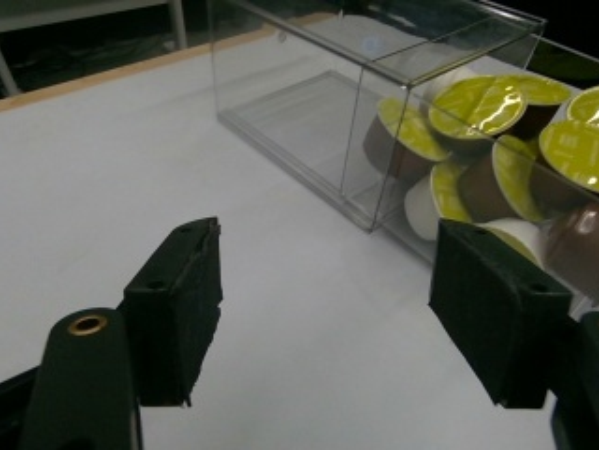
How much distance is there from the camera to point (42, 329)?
0.730 feet

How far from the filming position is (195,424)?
212mm

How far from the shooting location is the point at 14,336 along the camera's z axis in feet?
0.701

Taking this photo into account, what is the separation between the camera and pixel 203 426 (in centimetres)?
21.2
